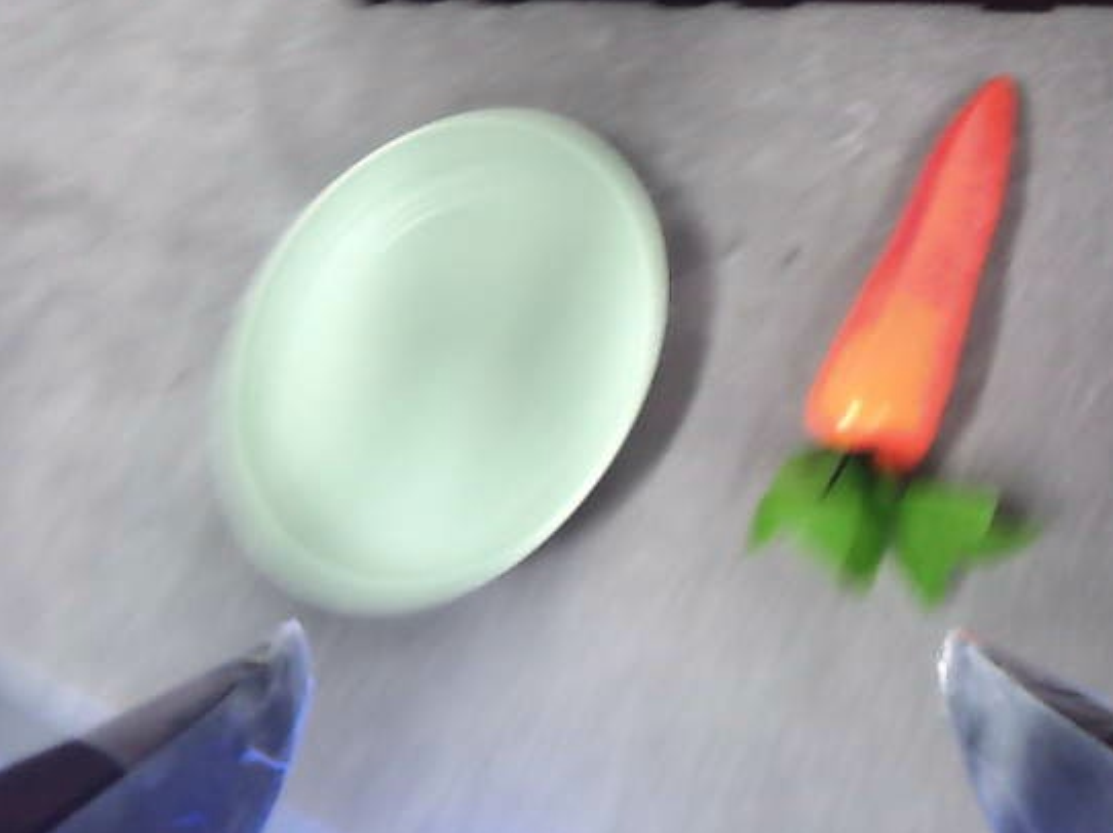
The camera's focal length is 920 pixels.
In the real world, how wide is the plate in centimeters? No need to be exact. Just the number. 23
which one is more distant the plate or the carrot at (877,399) plate
